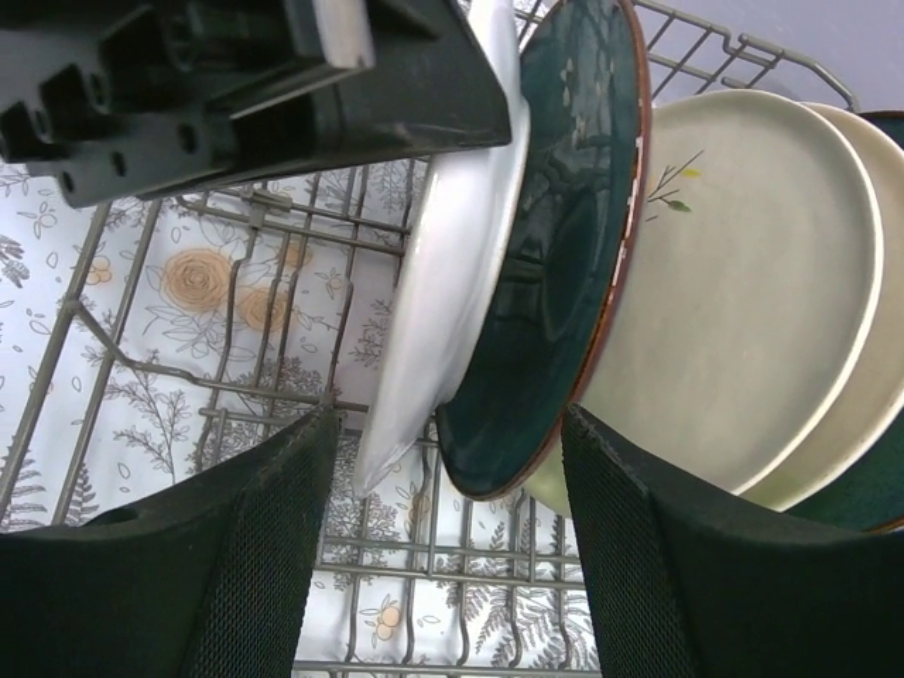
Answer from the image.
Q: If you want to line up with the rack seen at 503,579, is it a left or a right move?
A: Right
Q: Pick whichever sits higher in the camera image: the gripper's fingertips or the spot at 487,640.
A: The gripper's fingertips
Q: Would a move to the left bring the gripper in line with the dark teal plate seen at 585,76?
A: No
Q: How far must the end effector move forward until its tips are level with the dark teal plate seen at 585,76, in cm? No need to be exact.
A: 11 cm
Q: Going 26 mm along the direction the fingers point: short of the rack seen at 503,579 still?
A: No
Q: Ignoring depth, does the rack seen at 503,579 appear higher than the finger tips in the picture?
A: No
